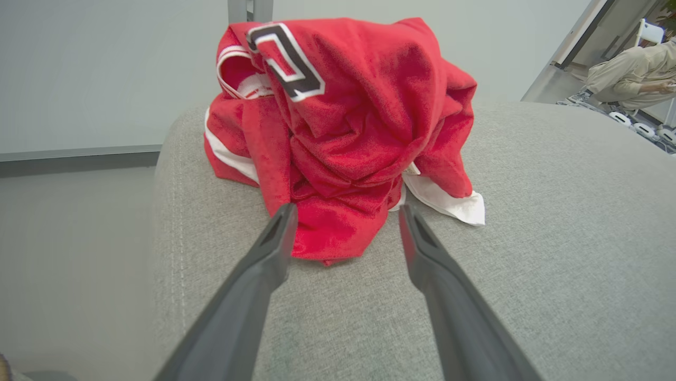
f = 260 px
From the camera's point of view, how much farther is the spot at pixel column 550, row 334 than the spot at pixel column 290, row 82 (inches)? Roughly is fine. 2 inches.
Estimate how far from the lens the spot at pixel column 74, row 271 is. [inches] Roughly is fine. 19 inches.
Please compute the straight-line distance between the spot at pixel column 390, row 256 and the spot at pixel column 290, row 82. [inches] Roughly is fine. 5 inches.
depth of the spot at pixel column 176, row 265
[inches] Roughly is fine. 7 inches.
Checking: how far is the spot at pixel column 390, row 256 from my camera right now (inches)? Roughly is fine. 8 inches.
